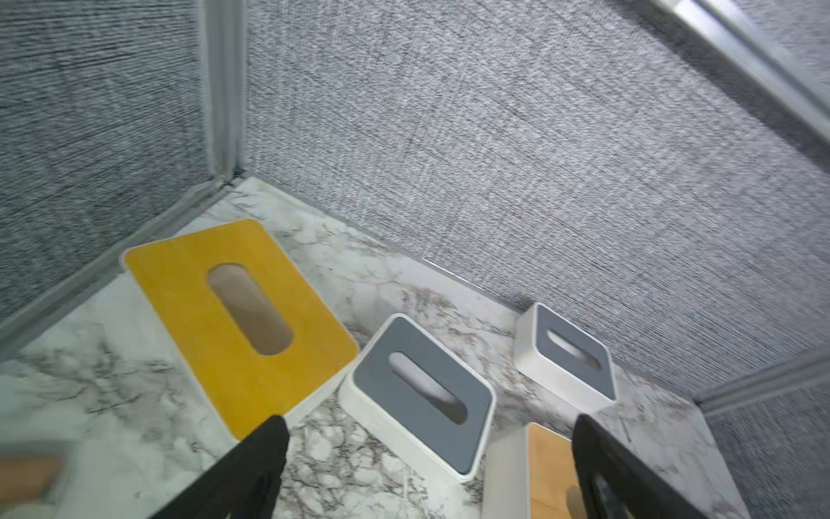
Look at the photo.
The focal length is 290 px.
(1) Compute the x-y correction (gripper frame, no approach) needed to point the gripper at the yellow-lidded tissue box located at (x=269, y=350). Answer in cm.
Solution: left: 14.7 cm / down: 10.5 cm
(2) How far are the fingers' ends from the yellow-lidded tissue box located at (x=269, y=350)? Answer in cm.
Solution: 23.5 cm
